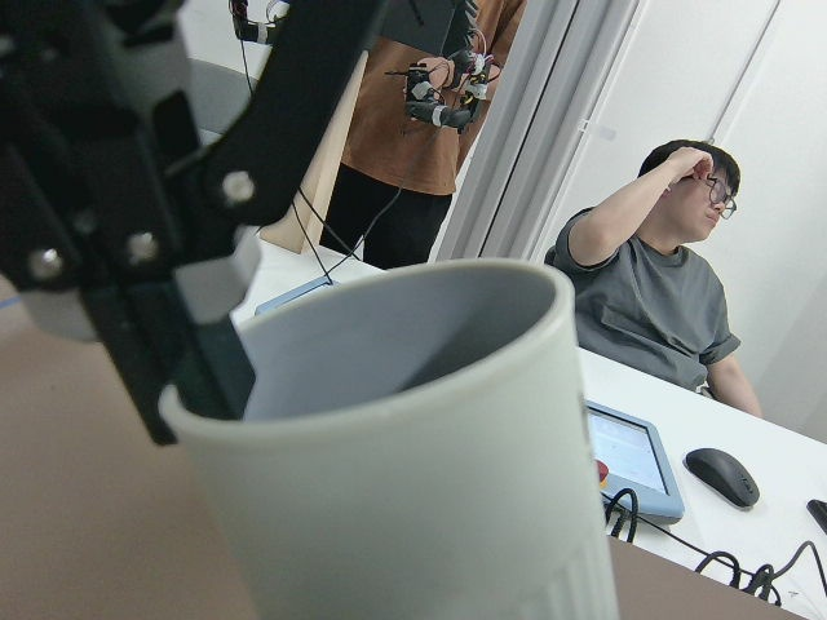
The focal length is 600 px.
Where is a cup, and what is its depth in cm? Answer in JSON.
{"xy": [403, 474], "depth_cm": 8.5}
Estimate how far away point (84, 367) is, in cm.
51.4
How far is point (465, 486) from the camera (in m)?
0.089
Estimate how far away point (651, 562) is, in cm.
51.7
